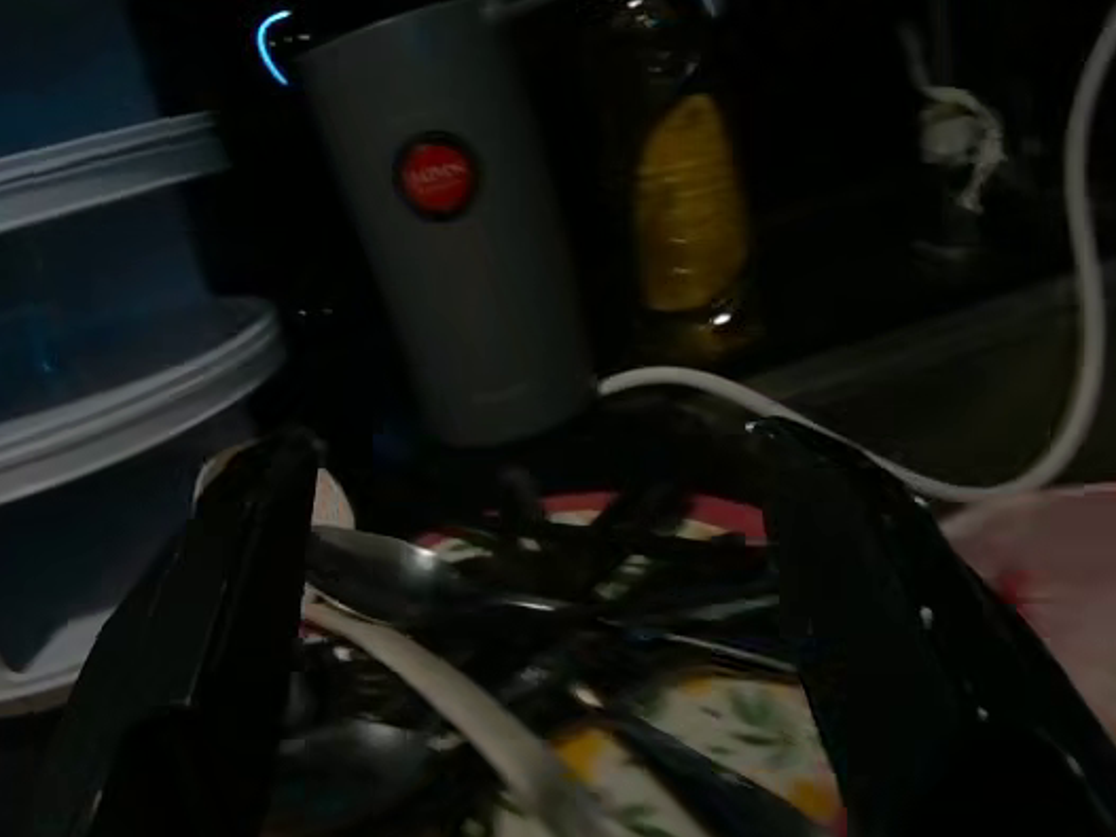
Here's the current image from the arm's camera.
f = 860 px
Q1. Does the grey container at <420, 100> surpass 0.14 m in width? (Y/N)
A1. N

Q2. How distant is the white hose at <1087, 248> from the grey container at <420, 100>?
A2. The white hose at <1087, 248> lies at a distance from the grey container at <420, 100> of about 0.44 m.

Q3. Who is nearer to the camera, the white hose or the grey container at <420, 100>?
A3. Of the white hose and the grey container at <420, 100>, the camera is closer to the grey container.

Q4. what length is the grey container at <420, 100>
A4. Measured end to end, the grey container at <420, 100> is approximately 0.24 m.

